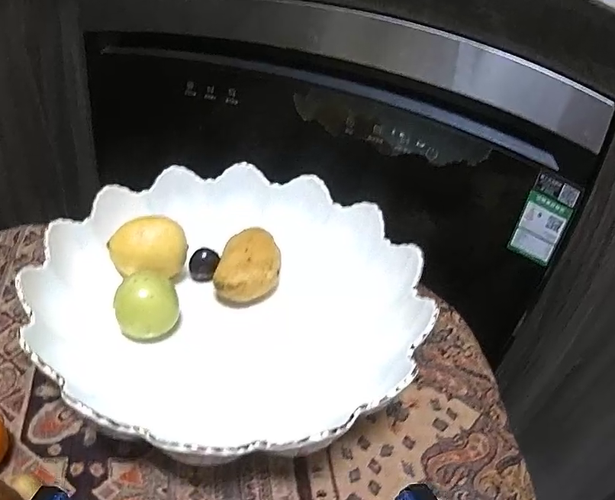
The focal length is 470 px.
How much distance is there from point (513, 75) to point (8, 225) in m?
0.628

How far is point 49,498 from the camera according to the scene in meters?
0.083

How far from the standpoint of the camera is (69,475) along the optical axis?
23.4cm

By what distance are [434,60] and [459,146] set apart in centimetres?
8.2

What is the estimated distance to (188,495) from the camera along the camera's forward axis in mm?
241

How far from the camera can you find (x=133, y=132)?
57.9 cm

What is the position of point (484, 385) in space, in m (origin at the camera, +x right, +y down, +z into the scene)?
(0.143, 0.099, 0.345)

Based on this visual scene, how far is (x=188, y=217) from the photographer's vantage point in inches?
16.11

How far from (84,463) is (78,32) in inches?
21.00

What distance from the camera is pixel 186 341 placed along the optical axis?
0.331 meters

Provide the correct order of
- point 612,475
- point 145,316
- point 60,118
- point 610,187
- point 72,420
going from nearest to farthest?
point 72,420 → point 145,316 → point 610,187 → point 612,475 → point 60,118

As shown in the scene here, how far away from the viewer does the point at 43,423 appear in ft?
0.857

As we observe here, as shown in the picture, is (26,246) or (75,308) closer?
(75,308)

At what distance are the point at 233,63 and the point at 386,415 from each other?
376mm

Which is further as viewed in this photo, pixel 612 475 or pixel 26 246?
pixel 612 475

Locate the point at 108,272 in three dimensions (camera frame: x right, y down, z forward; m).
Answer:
(-0.158, 0.014, 0.357)

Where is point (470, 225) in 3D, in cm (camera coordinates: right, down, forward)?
(16.0, -3.0, 44.9)

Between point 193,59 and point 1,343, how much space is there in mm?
356

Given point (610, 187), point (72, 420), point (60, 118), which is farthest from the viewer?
point (60, 118)

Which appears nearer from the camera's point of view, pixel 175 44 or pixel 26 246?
pixel 26 246

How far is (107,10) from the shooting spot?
49.3 cm

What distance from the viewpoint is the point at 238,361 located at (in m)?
0.324

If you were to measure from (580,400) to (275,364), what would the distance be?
384 mm
